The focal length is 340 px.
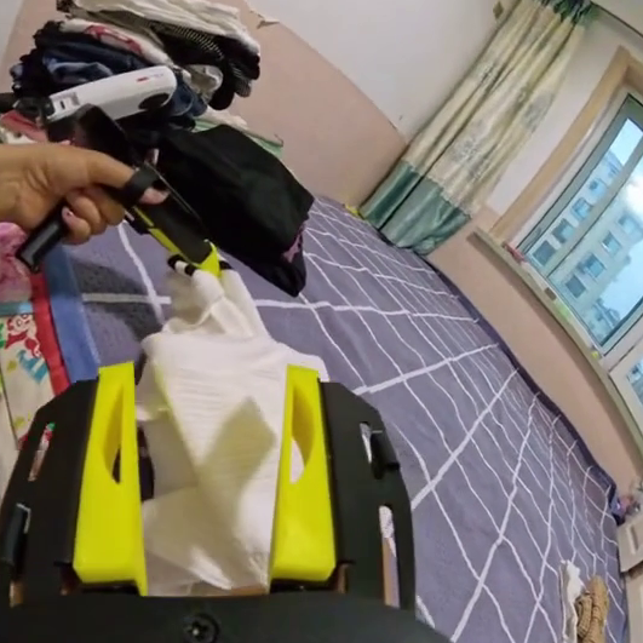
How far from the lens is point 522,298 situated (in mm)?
1837

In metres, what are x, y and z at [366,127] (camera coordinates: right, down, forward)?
(0.282, -1.003, 1.675)

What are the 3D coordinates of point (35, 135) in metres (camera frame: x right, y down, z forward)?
(-0.470, -0.364, 0.413)

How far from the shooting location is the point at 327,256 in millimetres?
949

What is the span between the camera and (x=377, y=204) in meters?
1.952

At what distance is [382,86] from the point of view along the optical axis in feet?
5.063

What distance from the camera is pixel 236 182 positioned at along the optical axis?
21.40 inches

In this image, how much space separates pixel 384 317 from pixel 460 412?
0.980 feet

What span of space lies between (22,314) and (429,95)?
220.8cm

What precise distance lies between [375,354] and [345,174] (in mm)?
1437

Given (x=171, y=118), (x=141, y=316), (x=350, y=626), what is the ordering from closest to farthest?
(x=350, y=626), (x=141, y=316), (x=171, y=118)

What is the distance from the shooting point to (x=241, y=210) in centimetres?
55.1

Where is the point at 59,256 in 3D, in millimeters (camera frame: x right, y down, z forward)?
(-292, -87, 309)

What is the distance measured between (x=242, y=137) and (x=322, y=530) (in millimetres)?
748

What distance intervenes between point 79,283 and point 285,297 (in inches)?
13.91

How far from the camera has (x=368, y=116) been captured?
1628mm

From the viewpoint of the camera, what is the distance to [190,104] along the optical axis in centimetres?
49.8

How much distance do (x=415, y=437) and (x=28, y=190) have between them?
61.2 centimetres

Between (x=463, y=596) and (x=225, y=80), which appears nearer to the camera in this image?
(x=463, y=596)

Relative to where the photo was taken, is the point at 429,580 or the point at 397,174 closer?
the point at 429,580

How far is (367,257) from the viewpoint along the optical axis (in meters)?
1.279

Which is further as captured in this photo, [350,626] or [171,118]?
[171,118]

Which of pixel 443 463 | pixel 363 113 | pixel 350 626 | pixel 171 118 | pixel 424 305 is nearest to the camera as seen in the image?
pixel 350 626
